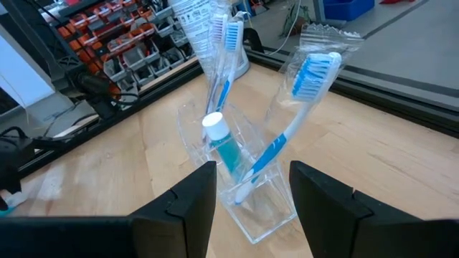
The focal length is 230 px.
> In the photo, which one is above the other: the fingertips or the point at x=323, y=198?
the fingertips
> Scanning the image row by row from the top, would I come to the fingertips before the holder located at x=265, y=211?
yes
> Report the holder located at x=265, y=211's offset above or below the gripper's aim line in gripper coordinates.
down by 10.6 cm
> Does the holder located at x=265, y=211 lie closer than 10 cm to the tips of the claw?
no
